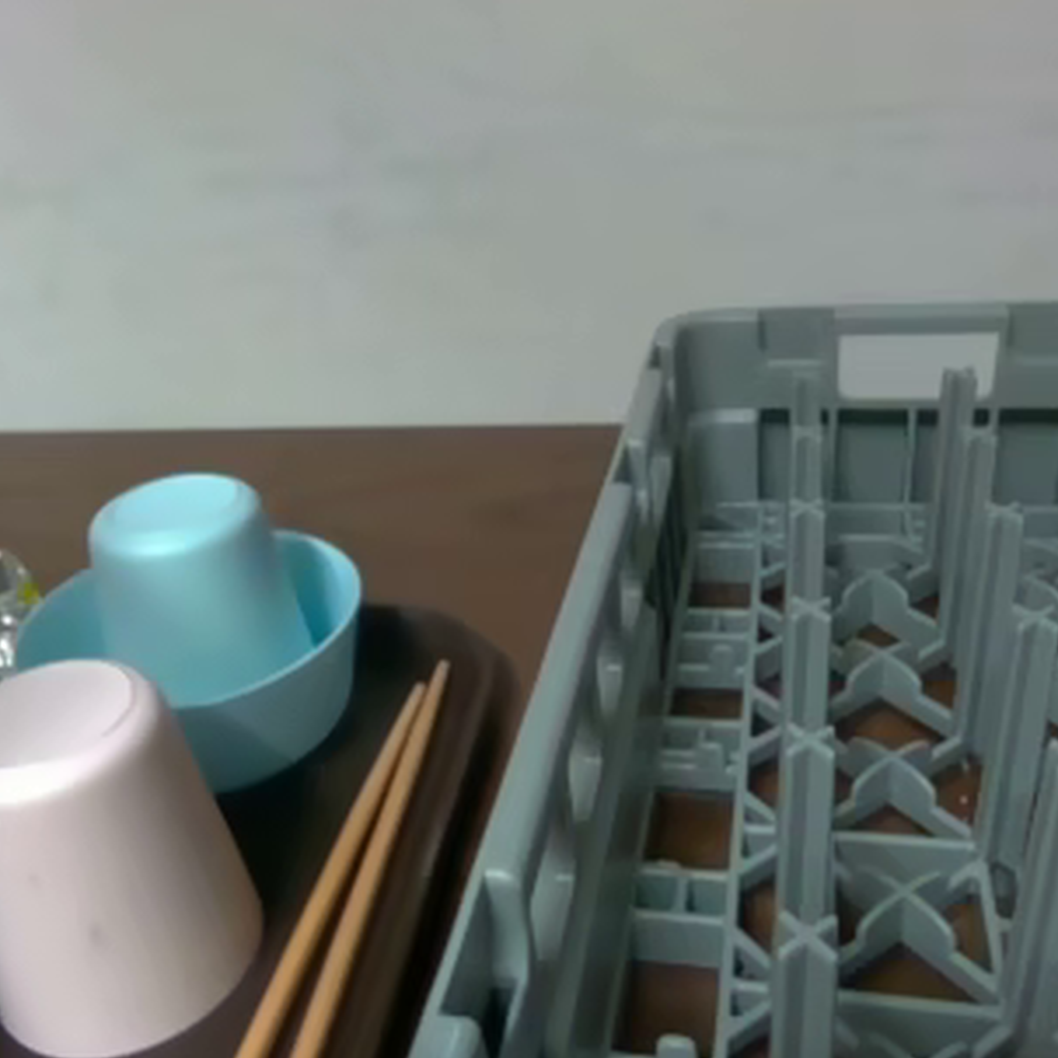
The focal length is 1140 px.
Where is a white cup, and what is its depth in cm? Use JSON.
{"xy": [96, 860], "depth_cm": 26.5}
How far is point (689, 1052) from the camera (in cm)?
25.8
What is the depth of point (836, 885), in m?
0.300
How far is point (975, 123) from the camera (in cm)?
51.5
